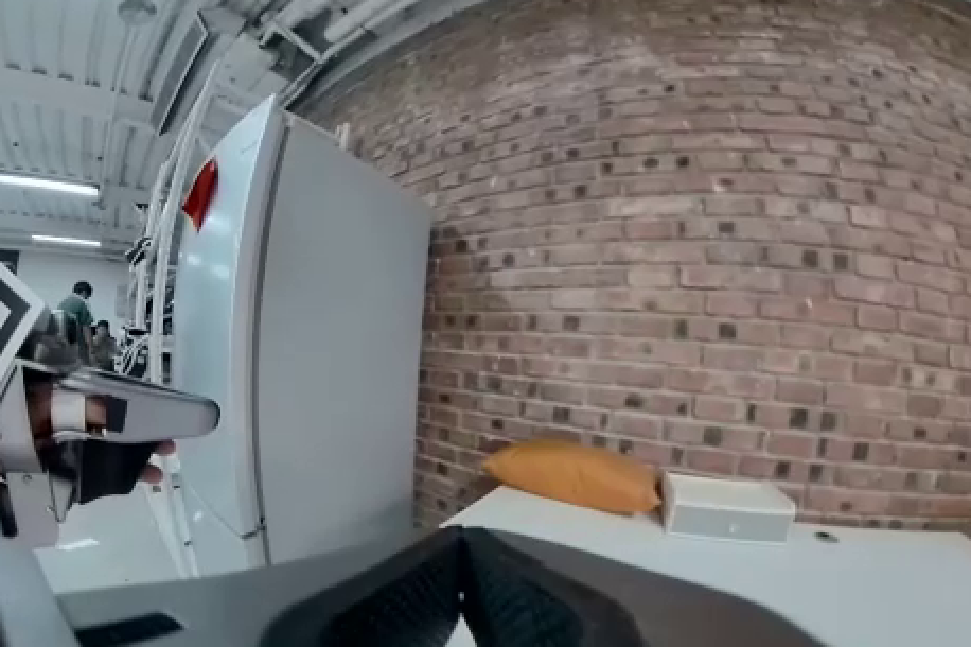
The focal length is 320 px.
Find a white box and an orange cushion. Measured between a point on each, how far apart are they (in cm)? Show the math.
White box: at (698, 503), depth ≈ 48.7 cm
Orange cushion: at (560, 469), depth ≈ 63.5 cm
Gap across the image ≈ 23.4 cm
Depth gap = 63.5 - 48.7 = 14.8 cm
Total distance = sqrt(gap across the image^2 + depth gap^2) = sqrt(23.4^2 + 14.8^2) = 27.7 cm
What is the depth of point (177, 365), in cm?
65.3
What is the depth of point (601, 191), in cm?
72.3
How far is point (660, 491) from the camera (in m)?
0.618
